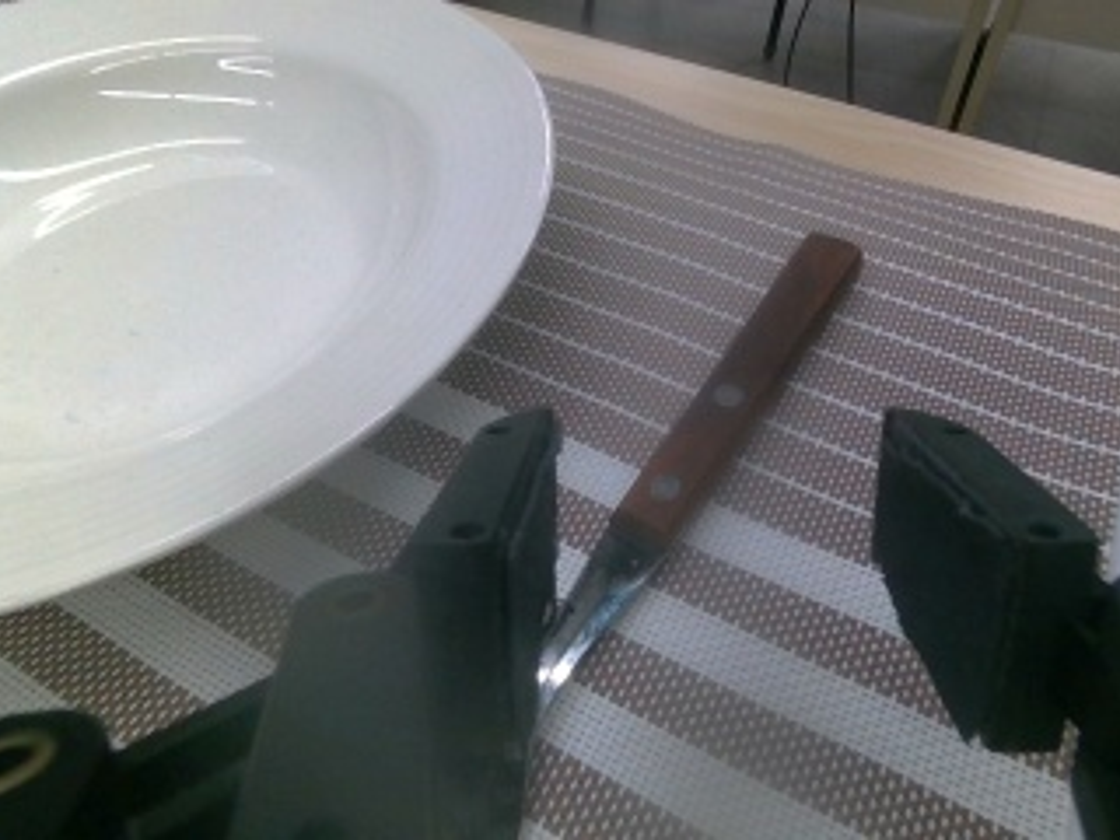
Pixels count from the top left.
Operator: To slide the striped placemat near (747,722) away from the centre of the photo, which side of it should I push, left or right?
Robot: left
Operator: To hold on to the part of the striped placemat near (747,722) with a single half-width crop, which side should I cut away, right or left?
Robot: left
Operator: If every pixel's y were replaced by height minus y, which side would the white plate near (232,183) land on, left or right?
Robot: left
